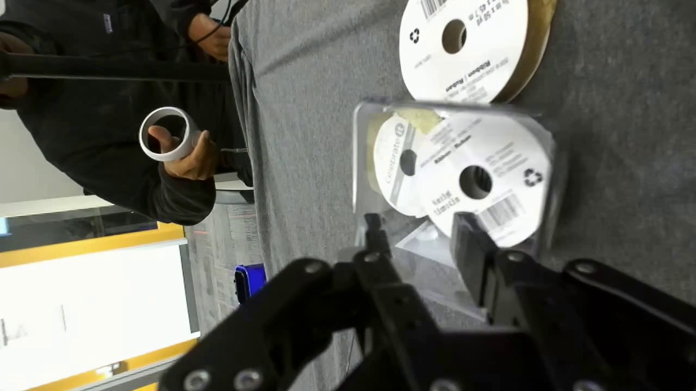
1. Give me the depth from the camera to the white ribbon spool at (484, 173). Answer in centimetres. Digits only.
24.1
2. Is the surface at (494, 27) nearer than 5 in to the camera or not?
no
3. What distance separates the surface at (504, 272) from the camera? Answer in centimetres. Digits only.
11.9
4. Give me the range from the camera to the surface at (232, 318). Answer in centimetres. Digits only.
9.7
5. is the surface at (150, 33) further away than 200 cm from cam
no
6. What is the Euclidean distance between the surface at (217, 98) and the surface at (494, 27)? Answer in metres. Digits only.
0.937
